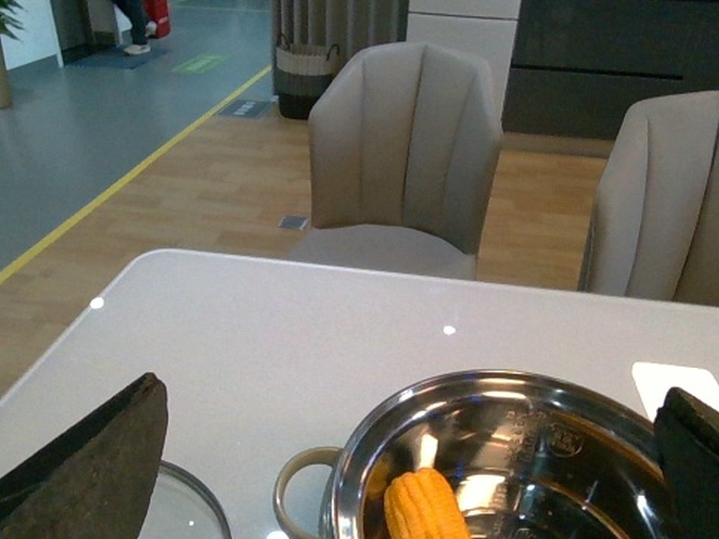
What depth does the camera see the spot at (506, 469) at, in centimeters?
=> About 43 cm from the camera.
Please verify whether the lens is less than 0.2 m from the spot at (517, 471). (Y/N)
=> N.
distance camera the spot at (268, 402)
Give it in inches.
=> I'd say 24 in.
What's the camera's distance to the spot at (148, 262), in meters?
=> Approximately 0.84 m.
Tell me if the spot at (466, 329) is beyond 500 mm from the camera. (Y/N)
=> Y.
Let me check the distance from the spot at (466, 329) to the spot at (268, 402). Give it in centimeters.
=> Estimated: 26 cm.
